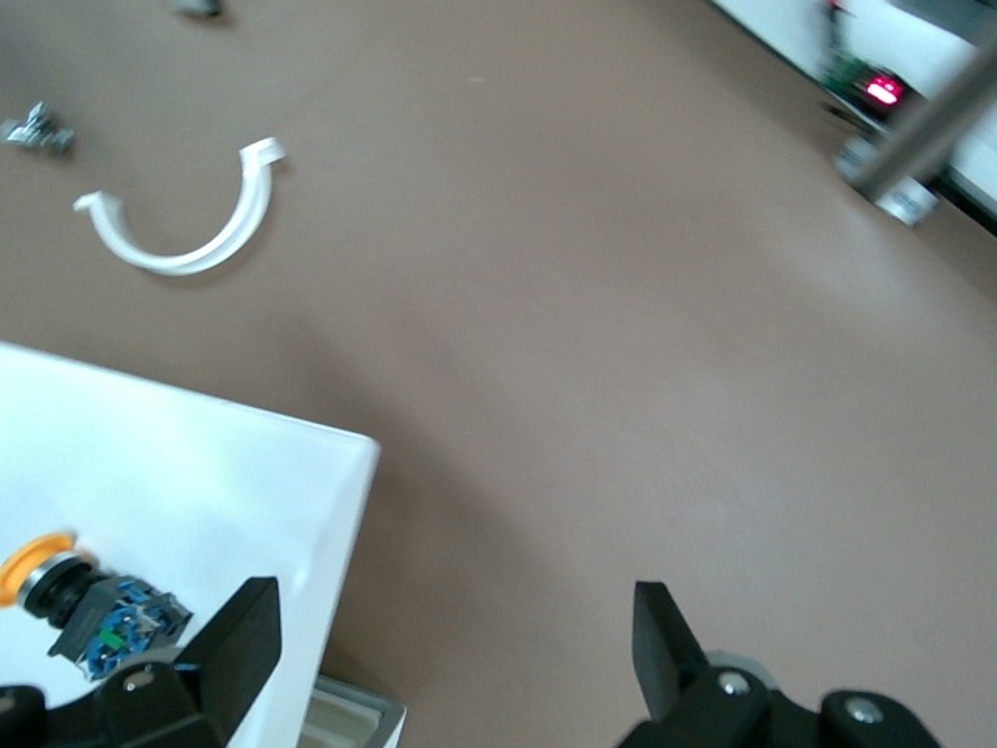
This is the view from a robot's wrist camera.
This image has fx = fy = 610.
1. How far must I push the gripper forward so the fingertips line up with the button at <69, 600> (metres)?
0.108
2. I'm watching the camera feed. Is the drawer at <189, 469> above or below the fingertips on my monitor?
above
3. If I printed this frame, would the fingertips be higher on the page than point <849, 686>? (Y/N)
Y
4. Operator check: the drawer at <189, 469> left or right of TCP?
left
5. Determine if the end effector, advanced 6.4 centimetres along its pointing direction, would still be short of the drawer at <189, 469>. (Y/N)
Y
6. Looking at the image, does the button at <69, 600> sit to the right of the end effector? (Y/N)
N
